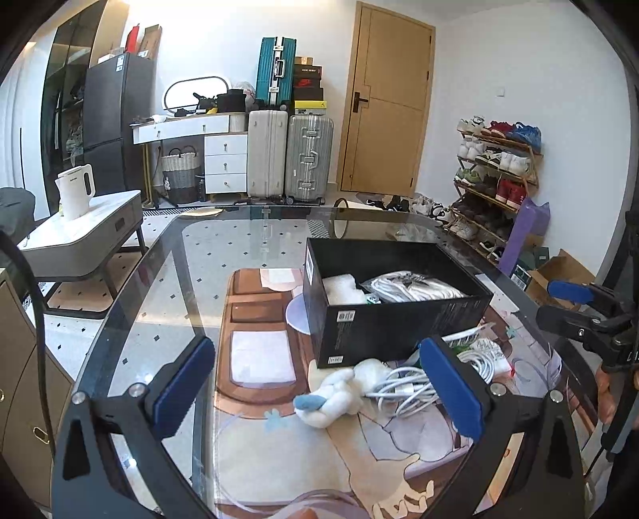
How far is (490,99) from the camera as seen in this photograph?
127.9cm

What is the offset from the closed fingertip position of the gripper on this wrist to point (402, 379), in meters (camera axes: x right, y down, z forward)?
(0.064, 0.052, 0.034)

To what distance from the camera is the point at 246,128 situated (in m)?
1.622

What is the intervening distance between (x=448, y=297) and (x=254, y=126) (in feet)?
5.976

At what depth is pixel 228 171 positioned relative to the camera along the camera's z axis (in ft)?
5.692

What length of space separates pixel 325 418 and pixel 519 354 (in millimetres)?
271

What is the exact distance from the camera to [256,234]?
45.2 cm

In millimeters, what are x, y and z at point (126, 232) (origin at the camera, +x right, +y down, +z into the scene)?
(-875, -153, 861)

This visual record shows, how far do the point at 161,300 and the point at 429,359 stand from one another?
0.979 ft

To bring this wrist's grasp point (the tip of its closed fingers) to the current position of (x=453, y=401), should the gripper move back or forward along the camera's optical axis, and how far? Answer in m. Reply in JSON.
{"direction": "back", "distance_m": 0.060}

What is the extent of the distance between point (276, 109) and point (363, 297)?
6.087ft

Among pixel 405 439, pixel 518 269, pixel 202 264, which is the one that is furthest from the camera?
pixel 518 269

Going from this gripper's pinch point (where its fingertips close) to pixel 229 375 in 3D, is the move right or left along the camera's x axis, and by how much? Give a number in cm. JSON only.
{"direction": "left", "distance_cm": 7.8}

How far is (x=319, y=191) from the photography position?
6.381 ft

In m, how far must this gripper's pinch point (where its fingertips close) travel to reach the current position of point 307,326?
0.129

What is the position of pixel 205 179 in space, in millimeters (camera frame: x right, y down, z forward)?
(-896, -691, 1726)

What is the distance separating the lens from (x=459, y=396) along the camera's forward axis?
0.068 m

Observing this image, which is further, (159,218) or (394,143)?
(394,143)

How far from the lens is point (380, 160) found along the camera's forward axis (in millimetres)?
2372

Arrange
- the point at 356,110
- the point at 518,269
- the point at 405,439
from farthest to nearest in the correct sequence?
the point at 356,110
the point at 518,269
the point at 405,439

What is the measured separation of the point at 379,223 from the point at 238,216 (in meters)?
0.330

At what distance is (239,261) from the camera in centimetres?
36.2

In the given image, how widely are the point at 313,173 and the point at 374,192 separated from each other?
0.988 m

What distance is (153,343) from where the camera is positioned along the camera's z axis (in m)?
0.205

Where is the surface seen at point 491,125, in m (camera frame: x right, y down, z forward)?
(1.219, -0.984, 1.194)

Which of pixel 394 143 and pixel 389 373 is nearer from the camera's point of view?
pixel 389 373
